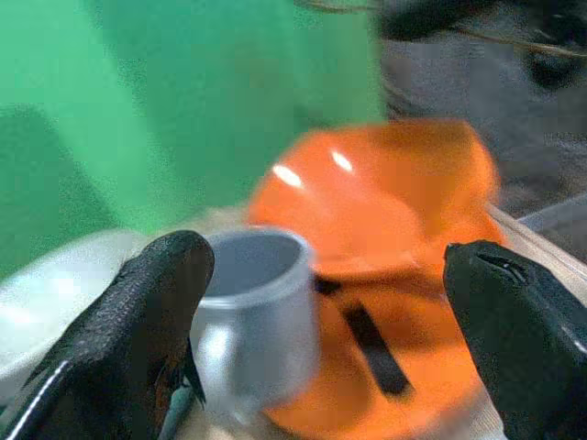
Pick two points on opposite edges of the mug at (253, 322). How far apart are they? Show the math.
True size ≈ 10.9 cm
Edge pixels: (253, 229), (253, 416)
Size in pixels = 416 - 229 = 187 px
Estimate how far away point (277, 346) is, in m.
0.198
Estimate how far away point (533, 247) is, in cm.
27.7
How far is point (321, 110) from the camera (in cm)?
40.7
